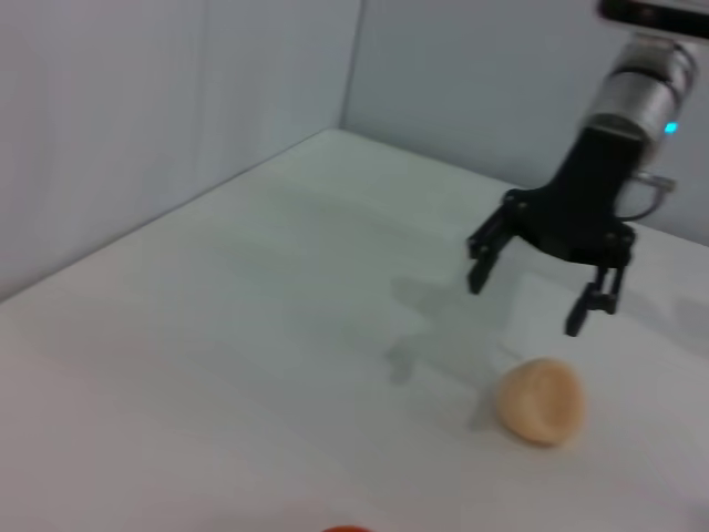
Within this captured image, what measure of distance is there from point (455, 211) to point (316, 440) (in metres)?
0.423

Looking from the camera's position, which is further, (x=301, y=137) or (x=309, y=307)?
(x=301, y=137)

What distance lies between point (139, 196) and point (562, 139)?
1.730 ft

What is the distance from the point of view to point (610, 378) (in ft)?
1.762

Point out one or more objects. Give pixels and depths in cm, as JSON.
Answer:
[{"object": "pastry", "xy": [540, 401], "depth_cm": 44.5}]

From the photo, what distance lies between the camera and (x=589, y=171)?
455 mm

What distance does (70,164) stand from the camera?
47.9cm

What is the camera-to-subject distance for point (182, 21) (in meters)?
0.537

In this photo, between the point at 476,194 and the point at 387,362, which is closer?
the point at 387,362

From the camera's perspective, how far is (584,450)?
0.455 metres

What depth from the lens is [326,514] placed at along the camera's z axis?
36.3cm

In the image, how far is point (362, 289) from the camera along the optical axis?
57.3cm

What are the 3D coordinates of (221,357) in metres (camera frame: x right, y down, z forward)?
(-0.085, 0.060, 0.456)

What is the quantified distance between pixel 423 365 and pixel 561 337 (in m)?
0.147

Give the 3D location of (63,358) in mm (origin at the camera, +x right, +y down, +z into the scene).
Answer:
(-177, 56, 424)

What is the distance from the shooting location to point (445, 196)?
2.624 ft

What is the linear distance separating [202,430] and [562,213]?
0.877 ft

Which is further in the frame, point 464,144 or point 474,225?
point 464,144
